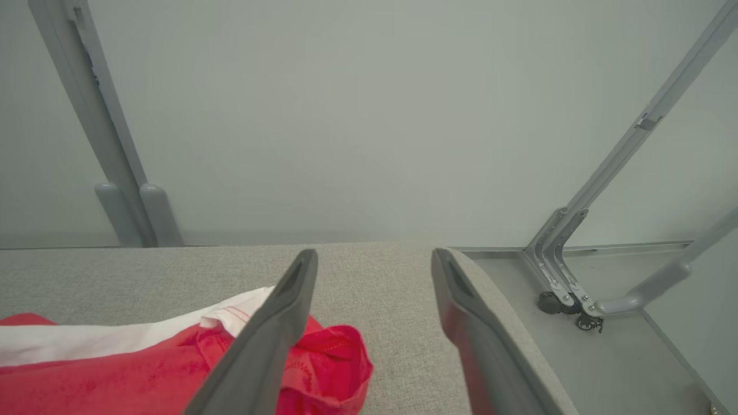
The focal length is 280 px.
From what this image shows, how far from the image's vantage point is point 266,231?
630mm

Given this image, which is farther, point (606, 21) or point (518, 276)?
point (518, 276)

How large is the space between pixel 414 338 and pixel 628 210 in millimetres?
954

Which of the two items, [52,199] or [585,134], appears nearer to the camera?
[52,199]

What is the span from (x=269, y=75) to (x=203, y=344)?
0.386 m

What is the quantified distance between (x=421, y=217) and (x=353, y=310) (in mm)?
469

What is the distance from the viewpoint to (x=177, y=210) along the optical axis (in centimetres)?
54.8

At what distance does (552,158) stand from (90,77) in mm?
848

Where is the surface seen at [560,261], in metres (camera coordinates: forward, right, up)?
(0.846, 0.572, -0.090)

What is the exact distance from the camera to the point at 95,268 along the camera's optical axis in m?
0.243

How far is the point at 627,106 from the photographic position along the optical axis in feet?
1.889

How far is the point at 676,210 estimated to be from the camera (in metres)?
0.886

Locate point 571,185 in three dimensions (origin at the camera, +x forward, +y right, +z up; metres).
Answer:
(0.714, 0.512, 0.118)

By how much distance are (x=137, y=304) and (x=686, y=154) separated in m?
1.157

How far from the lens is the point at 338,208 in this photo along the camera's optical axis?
621 mm

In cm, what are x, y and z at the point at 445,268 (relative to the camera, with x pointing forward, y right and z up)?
(9.1, 2.4, -1.2)

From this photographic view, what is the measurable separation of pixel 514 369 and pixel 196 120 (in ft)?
1.739

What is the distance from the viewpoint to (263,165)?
1.700ft

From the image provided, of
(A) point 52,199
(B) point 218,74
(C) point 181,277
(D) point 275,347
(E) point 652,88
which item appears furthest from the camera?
(E) point 652,88

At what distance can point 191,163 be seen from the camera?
0.490m

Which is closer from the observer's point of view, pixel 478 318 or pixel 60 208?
pixel 478 318

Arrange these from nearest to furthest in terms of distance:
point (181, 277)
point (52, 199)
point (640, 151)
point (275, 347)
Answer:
point (275, 347), point (181, 277), point (52, 199), point (640, 151)

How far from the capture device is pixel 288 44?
1.302 ft
